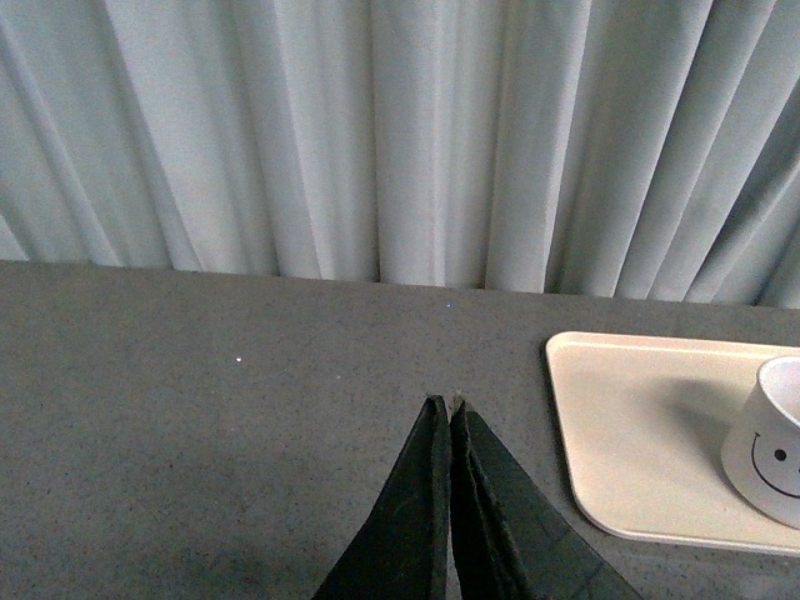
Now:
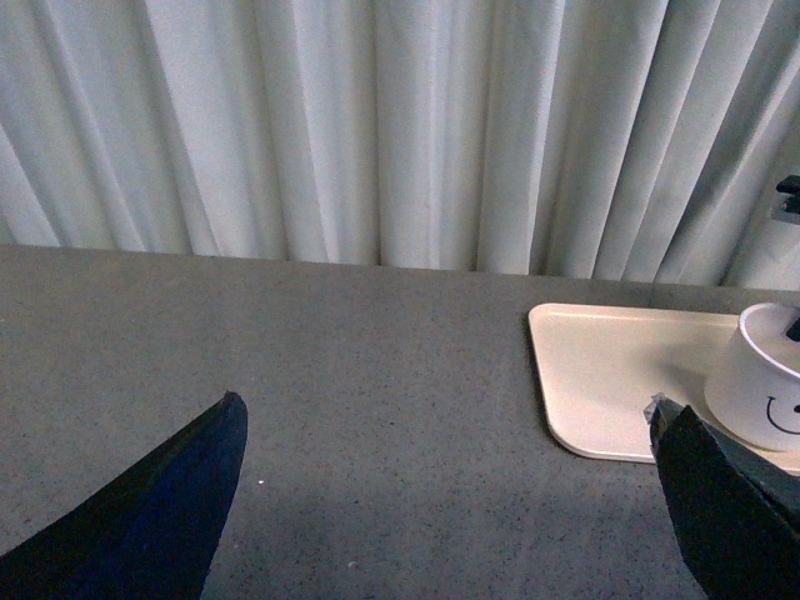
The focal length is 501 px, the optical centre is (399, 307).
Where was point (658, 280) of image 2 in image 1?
[688, 299]
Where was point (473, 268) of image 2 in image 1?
[481, 283]
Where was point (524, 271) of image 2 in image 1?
[539, 288]
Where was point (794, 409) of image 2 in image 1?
out of view
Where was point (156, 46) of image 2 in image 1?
[116, 40]
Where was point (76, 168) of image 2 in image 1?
[40, 175]
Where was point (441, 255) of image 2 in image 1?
[447, 269]
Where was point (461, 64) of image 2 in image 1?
[470, 57]
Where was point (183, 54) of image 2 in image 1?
[148, 48]
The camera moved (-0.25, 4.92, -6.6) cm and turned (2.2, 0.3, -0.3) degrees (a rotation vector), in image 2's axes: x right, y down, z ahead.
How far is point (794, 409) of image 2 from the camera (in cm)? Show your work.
Same point in image 1: out of view, so can't triangulate
Depth ≈ 36.1 cm
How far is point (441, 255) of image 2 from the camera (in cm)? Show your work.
Same point in image 1: (447, 269)
Lens distortion: small
With the camera's turn undone = (447, 269) rotated by (-2.2, -0.3, 0.3) degrees = (444, 289)
Shift in y = 289 − 255 = 34 px
Pixels from centre = 289 − 307 = -18 px
Depth = (focal length × move down − pixels from centre × move ahead) / shift = (501 × 4.92 − (-18) × (-6.6)) / 34 = (2464.92 − 118.8) / 34 = 2346.12 / 34 = 69.0 cm
